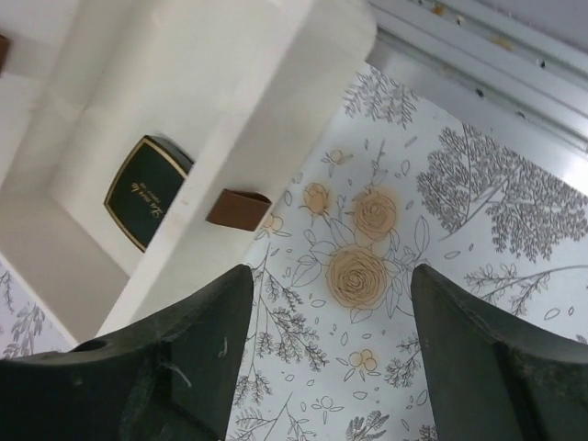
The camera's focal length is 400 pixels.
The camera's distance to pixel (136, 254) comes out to thirty-one centimetres.
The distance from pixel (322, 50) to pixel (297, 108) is three centimetres.
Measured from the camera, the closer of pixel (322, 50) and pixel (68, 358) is pixel (68, 358).
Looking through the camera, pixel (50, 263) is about twenty-eight centimetres away.
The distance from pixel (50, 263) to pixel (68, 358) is twenty-five centimetres.
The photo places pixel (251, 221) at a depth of twenty-three centimetres.
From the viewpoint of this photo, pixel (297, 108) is twenty-one centimetres away.
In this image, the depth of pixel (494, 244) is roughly twenty-one centimetres.
